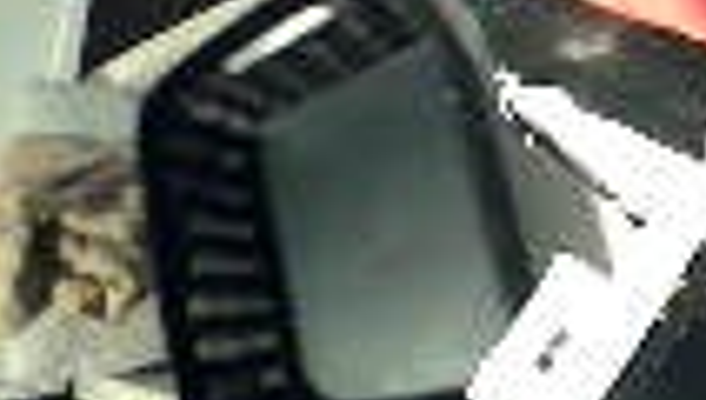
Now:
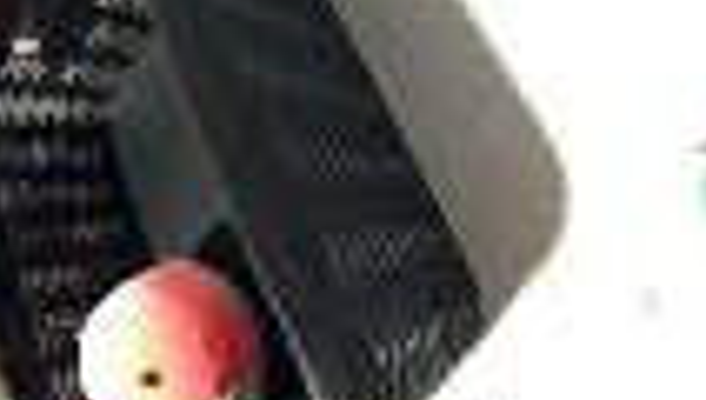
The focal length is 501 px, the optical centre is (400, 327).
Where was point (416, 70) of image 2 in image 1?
[544, 205]
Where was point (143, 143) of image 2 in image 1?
[292, 164]
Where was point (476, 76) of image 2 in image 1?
[582, 224]
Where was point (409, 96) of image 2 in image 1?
[535, 220]
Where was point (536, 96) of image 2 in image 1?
[615, 249]
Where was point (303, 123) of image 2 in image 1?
[507, 245]
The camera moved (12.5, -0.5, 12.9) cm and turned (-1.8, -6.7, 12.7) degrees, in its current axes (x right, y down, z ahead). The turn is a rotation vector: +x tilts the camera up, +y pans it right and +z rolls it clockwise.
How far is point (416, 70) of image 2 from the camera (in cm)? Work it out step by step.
Same point in image 1: (544, 205)
Lens distortion: too large to triangulate
Estimated depth ≈ 24.0 cm
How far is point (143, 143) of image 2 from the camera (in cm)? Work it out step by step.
Same point in image 1: (292, 164)
Lens distortion: too large to triangulate
Estimated depth ≈ 36.9 cm
